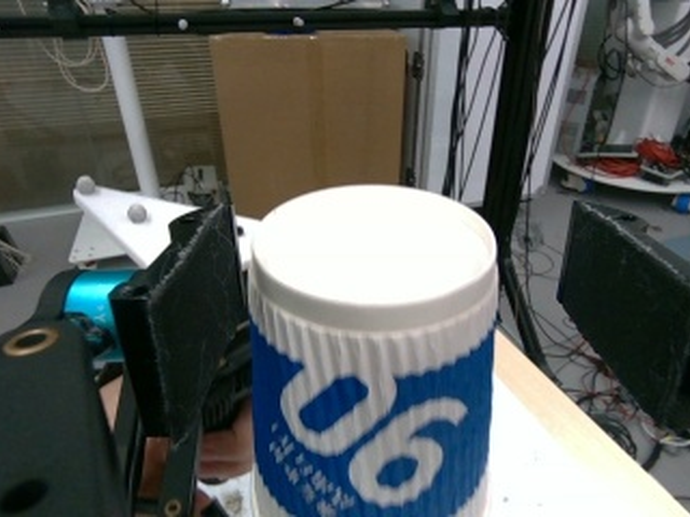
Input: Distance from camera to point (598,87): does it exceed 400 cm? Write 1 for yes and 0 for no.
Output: 0
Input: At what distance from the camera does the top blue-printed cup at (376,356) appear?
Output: approximately 8 cm
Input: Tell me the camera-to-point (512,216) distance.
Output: approximately 140 cm
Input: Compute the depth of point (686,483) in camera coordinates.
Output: approximately 119 cm
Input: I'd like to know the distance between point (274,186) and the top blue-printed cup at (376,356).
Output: approximately 188 cm
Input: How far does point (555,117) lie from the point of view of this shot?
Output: approximately 216 cm
